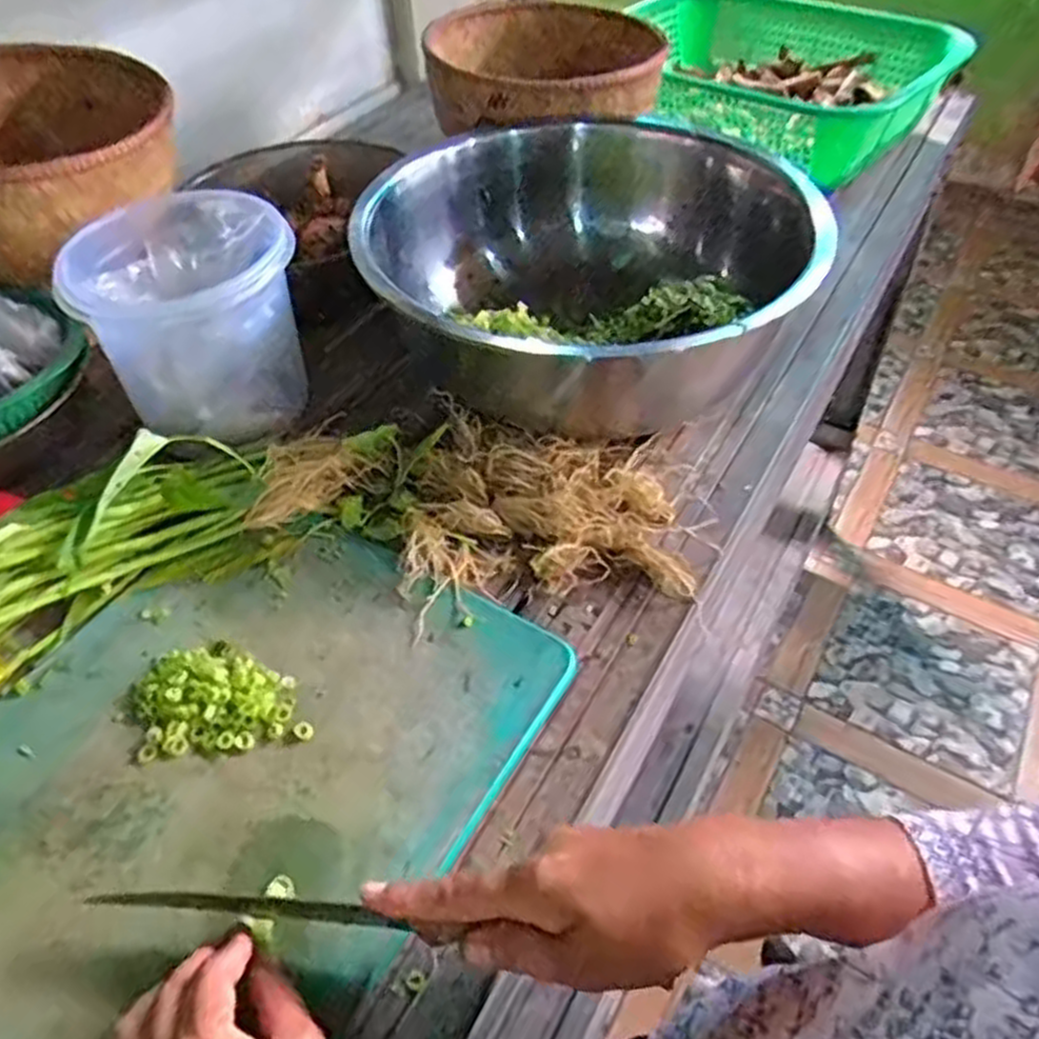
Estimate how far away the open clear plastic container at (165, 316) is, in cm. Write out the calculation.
Edge pixels: (52, 293), (291, 295)
Real size ≈ 19.8 cm
Apparent size = sqrt((291 - 52)^2 + (295 - 293)^2) = 239 px
Focal length ≈ 810 px
Depth = focal length * real size / apparent size = 810 * 19.8 / 239 = 67.1 cm
